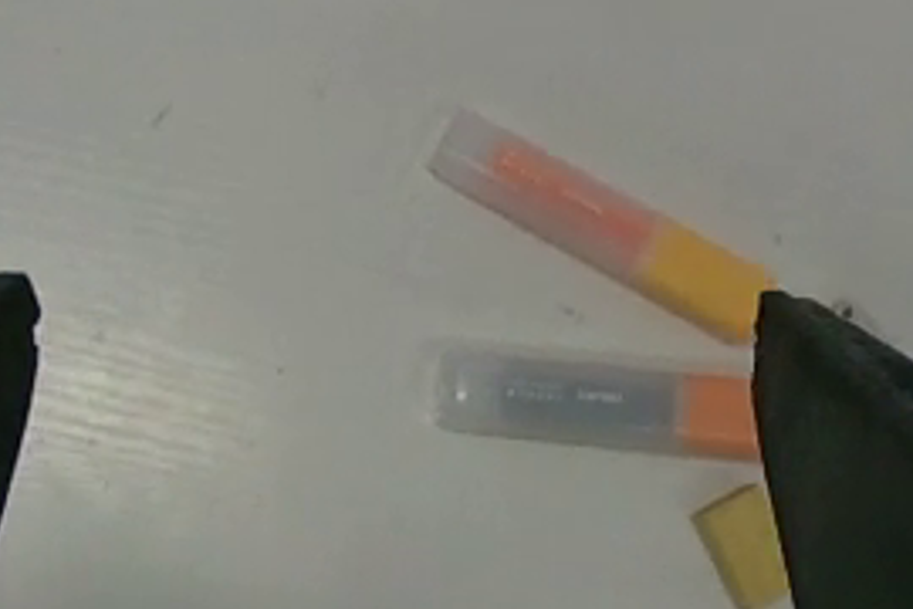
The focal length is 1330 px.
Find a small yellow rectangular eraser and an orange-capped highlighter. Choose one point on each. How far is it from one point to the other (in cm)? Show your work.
Small yellow rectangular eraser: pixel (735, 526), depth: about 40.4 cm
Orange-capped highlighter: pixel (600, 224), depth: about 41.8 cm
Offset in the image plane: about 9.9 cm
Depth offset = 41.8 - 40.4 = 1.4 cm
Straight-line distance = sqrt(offset in the image plane^2 + depth offset^2) = sqrt(9.9^2 + 1.4^2) = 10.0 cm
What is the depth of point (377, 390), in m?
0.404
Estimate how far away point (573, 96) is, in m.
0.443
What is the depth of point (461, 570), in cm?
39.5
